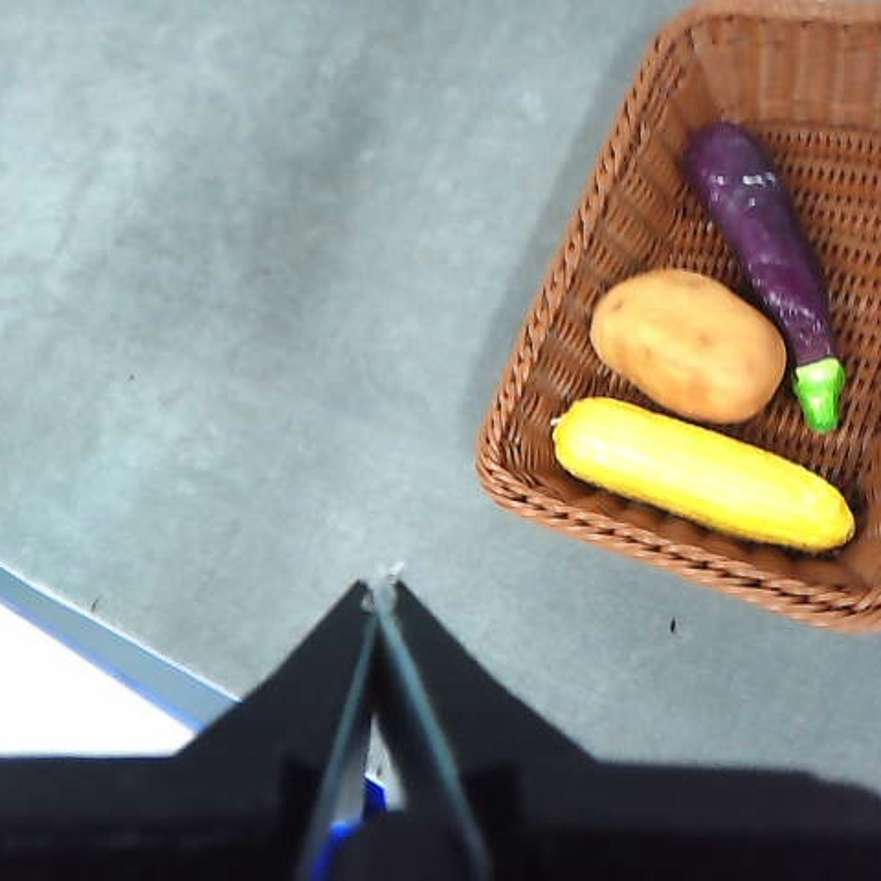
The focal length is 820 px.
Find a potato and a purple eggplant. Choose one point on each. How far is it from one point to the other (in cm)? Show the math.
Potato: at (674, 331), depth ≈ 36.7 cm
Purple eggplant: at (731, 173), depth ≈ 39.9 cm
Difference in the image plane ≈ 8.9 cm
Depth difference = 39.9 - 36.7 = 3.2 cm
Total distance = √(difference in the image plane² + depth difference²) = √(8.9² + 3.2²) = 9.5 cm
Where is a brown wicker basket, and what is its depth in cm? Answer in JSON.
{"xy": [848, 87], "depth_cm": 41.7}
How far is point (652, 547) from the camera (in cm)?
34.8
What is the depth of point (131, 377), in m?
0.58
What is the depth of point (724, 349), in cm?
35.9
